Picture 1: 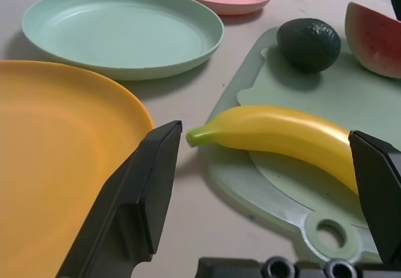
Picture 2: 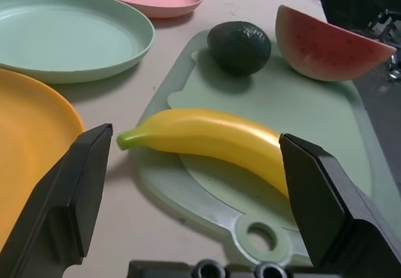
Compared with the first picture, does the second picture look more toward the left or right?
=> right
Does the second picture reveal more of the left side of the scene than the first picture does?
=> no
